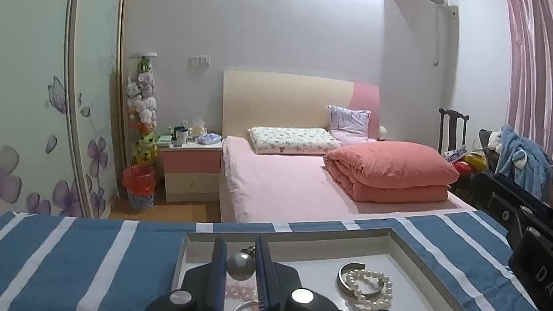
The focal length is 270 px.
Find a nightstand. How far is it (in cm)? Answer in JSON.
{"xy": [192, 166], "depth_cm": 198.5}
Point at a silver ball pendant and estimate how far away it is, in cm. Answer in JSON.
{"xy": [240, 264], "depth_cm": 11.6}
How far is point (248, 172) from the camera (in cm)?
153.1
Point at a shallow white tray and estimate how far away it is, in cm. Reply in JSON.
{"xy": [422, 302], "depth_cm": 26.3}
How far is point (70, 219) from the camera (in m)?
0.420
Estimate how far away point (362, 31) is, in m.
2.051
